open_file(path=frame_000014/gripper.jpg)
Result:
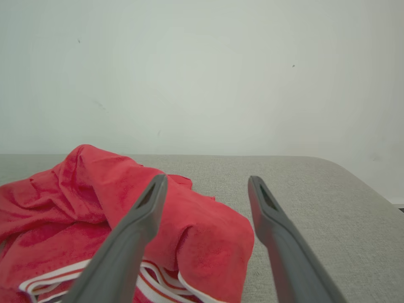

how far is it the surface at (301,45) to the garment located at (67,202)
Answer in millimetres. The segment joining the surface at (301,45) and the garment located at (67,202) has a length of 625 mm.
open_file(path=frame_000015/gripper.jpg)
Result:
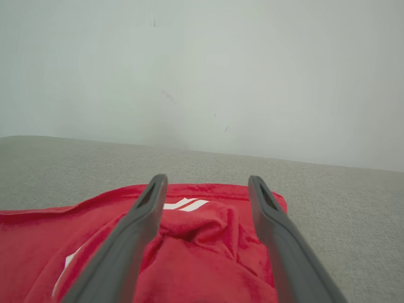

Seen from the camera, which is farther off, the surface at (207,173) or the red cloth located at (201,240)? Of the surface at (207,173) and the red cloth located at (201,240), the one sitting further away is the surface at (207,173).
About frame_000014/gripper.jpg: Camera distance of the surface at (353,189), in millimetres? In camera coordinates, the surface at (353,189) has a depth of 353 mm.
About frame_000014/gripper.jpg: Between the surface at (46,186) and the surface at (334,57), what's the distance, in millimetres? The surface at (46,186) and the surface at (334,57) sit about 690 mm from each other.
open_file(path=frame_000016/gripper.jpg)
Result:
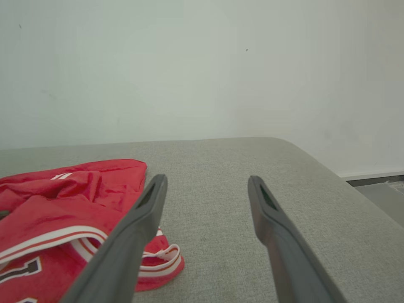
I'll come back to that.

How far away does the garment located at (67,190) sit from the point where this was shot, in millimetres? From the lens, the garment located at (67,190) is about 226 mm away.
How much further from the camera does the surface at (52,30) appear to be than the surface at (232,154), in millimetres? Seen from the camera, the surface at (52,30) lies further off than the surface at (232,154) by about 112 mm.
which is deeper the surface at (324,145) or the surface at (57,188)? Between the surface at (324,145) and the surface at (57,188), the greater distance from the camera belongs to the surface at (324,145).
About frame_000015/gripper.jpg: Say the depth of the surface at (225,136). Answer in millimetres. The camera sees the surface at (225,136) at a depth of 582 mm.
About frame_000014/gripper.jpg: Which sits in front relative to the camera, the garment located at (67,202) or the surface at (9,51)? Between the surface at (9,51) and the garment located at (67,202), the nearer to the camera turns out to be the garment located at (67,202).
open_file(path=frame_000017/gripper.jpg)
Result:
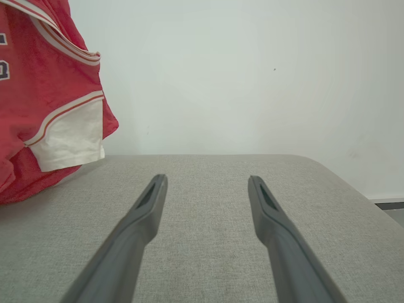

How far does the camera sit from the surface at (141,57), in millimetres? Seen from the camera, the surface at (141,57) lies at a depth of 585 mm.
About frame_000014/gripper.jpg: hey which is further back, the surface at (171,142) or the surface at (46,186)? Ranking the surface at (171,142) and the surface at (46,186) by depth, the farther comes out as the surface at (171,142).
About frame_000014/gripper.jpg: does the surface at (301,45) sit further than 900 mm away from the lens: no
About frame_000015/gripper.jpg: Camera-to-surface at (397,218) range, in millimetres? The distance from the camera to the surface at (397,218) is 227 mm.
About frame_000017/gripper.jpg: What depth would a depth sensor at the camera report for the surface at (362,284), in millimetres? The distance from the camera to the surface at (362,284) is 193 mm.
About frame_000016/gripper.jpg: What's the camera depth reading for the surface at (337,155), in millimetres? The distance from the camera to the surface at (337,155) is 800 mm.
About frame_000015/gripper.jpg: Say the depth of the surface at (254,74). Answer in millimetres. The distance between the lens and the surface at (254,74) is 501 mm.
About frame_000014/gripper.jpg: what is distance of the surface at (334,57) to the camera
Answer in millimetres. The surface at (334,57) has a depth from the camera of 559 mm.
